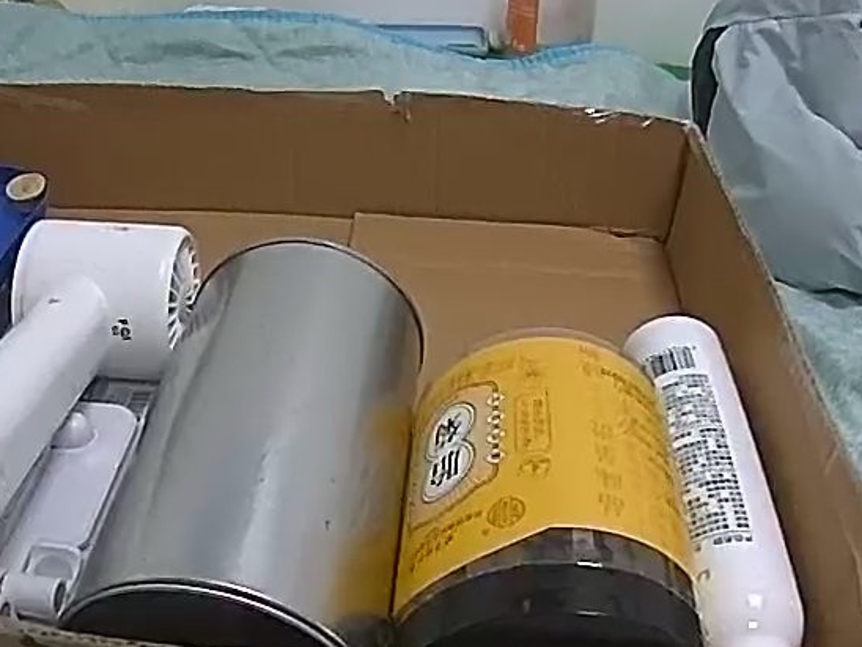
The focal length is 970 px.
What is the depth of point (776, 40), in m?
0.508
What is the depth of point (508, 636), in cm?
21.7
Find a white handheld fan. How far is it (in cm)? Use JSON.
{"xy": [51, 361], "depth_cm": 28.2}
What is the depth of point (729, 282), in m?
0.393
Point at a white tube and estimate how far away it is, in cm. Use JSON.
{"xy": [719, 480], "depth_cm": 29.5}
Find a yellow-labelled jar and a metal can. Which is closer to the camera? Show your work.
Yellow-labelled jar: pixel (535, 488), depth ≈ 23.9 cm
Metal can: pixel (268, 433), depth ≈ 26.4 cm
Depths: 23.9 < 26.4
Closer: yellow-labelled jar
